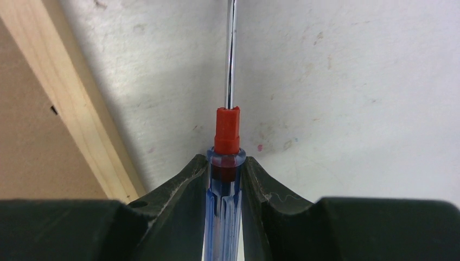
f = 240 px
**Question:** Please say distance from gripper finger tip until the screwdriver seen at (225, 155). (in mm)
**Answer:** 25 millimetres

